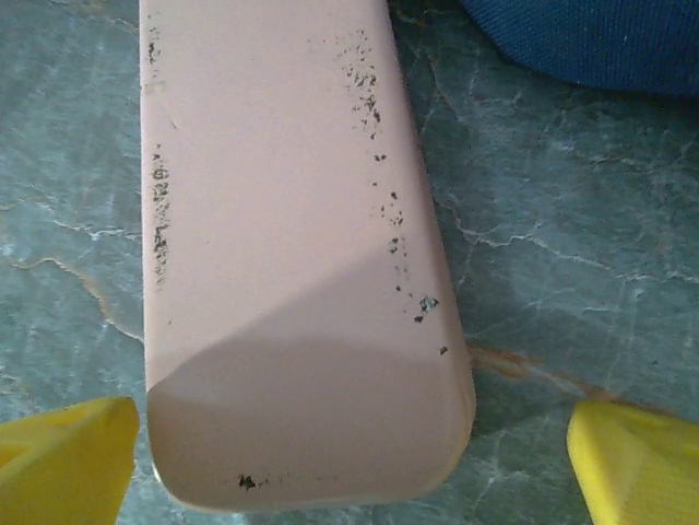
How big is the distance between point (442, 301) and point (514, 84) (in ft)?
0.227

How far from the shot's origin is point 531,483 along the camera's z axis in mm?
96

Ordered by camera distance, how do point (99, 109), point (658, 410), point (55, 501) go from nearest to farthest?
point (55, 501) → point (658, 410) → point (99, 109)

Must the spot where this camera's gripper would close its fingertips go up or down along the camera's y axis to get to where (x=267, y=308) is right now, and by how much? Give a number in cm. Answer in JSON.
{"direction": "up", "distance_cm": 2.5}

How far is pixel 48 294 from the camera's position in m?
0.146

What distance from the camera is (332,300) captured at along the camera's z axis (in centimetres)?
8.6

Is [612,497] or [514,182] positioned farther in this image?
[514,182]

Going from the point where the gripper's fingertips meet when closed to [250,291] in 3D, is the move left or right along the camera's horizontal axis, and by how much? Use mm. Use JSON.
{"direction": "left", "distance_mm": 22}

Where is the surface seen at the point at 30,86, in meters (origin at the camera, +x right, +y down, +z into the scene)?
(-0.130, -0.069, 0.170)

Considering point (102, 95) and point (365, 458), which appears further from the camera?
point (102, 95)

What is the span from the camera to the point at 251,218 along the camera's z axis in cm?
9.3

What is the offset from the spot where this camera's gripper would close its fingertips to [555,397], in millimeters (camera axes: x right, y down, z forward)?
(46, -3, 4)

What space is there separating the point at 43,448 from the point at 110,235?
3.55 inches

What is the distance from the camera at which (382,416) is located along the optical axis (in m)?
0.080

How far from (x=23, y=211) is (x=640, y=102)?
0.202 m

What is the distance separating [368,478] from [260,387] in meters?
0.027

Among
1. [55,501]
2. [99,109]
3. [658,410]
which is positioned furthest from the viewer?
[99,109]

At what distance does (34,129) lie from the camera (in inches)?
6.47

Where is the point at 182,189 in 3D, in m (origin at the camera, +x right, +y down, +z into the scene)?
(-0.039, -0.016, 0.098)

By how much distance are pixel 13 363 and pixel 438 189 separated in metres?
0.152

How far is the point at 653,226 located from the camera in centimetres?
9.9

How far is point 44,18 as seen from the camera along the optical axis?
0.576 feet

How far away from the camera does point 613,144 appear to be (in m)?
0.105

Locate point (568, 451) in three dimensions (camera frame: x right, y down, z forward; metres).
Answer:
(0.048, 0.043, 0.096)

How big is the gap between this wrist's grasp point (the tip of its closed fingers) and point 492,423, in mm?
33

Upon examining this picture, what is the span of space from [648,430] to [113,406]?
0.101 metres

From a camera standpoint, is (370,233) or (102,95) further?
(102,95)
